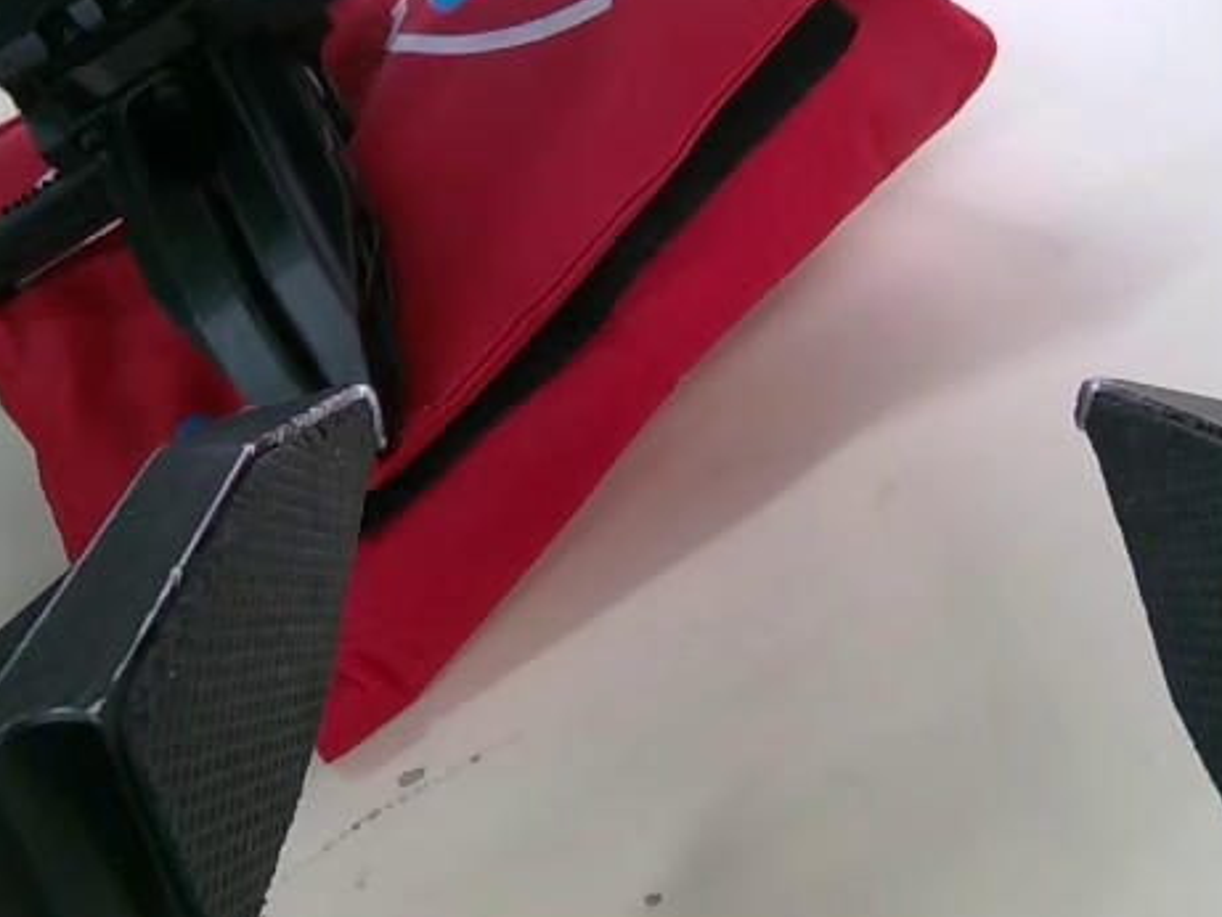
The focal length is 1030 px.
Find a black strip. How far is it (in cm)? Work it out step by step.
Pixel: (823, 33)
Endpoints: (378, 529), (847, 10)
Size in the image = √((847 − 378)² + (529 − 10)²) = 700 px
Physical size ≈ 12.0 cm
Depth = focal length × physical size ÷ size in the image = 1030 × 12.0 ÷ 700 = 17.7 cm
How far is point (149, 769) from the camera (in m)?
0.059
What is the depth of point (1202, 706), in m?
0.083
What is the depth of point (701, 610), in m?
0.159
